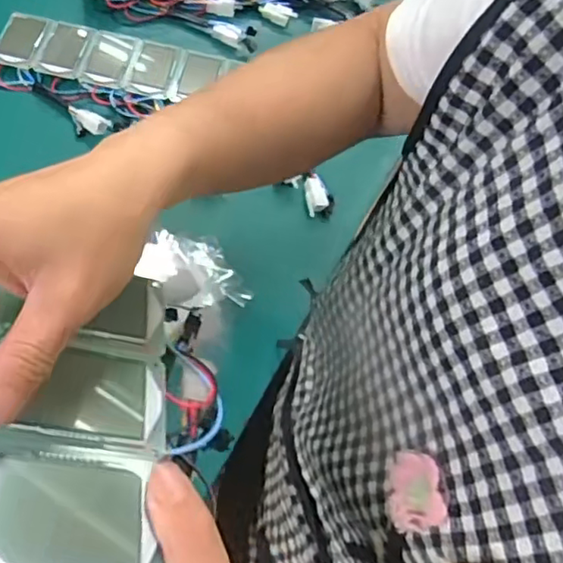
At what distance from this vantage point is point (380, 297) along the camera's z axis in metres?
0.37

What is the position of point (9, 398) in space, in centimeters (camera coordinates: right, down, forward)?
(-9.7, 4.0, 20.7)

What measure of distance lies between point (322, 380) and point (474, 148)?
0.758ft

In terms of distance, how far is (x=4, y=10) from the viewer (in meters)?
0.63

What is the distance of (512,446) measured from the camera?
271 millimetres

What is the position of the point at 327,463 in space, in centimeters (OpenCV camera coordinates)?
(2.3, 10.9, 41.1)

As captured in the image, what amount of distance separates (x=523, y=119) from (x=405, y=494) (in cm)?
18.4

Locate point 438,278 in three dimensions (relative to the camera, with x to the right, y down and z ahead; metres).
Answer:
(0.070, -0.005, 0.303)

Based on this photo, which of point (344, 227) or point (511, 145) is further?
point (344, 227)

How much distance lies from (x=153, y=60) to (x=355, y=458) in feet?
1.41

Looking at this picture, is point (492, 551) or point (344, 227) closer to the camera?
point (492, 551)

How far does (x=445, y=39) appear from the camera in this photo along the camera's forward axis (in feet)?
0.96

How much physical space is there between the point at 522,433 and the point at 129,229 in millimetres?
173

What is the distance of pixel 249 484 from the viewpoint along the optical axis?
68.4cm

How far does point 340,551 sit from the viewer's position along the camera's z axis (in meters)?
0.44

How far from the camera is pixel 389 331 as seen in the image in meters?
0.35

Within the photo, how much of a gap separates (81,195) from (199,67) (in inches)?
17.85

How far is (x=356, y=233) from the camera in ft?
2.03

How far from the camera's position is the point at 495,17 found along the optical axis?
0.895 feet

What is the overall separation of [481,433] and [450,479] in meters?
0.03
